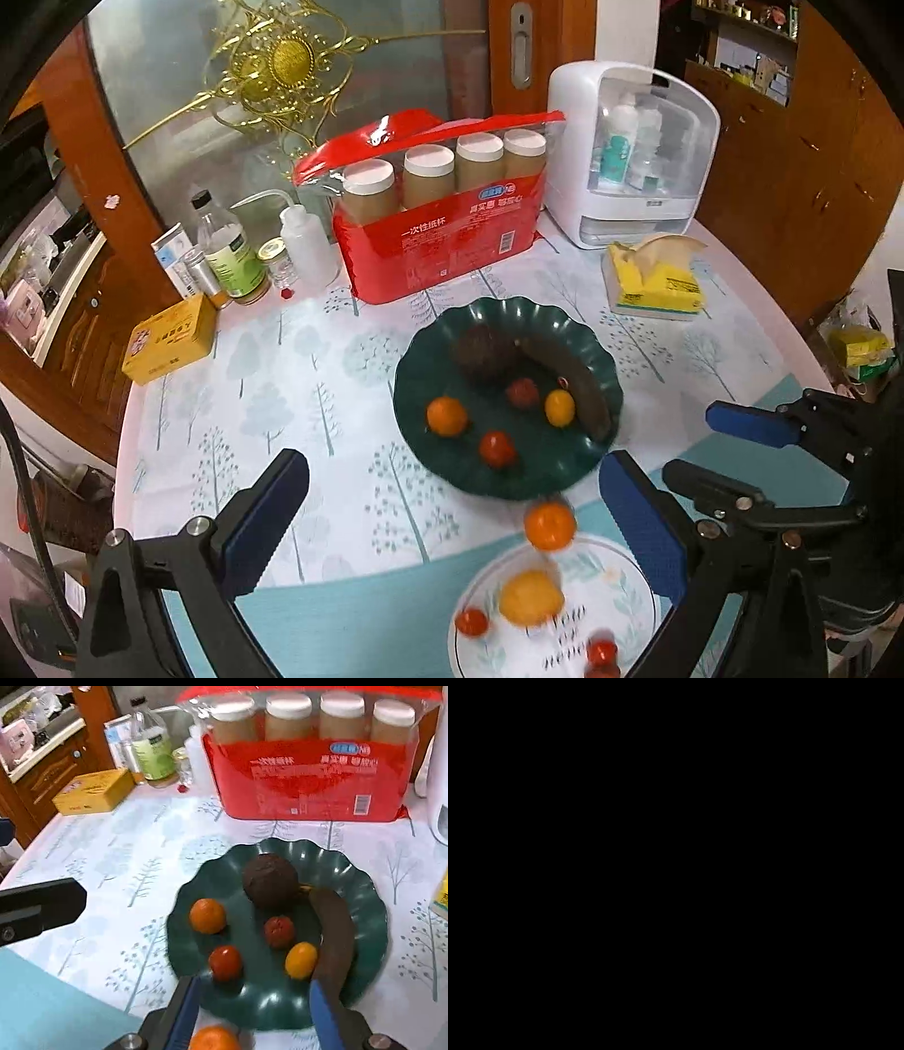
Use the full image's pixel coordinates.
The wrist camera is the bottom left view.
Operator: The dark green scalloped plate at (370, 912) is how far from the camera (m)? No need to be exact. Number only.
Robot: 0.30
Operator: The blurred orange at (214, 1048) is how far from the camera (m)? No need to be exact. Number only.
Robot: 0.22
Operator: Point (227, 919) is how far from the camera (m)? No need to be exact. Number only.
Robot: 0.34
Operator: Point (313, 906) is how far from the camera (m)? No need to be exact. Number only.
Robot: 0.31
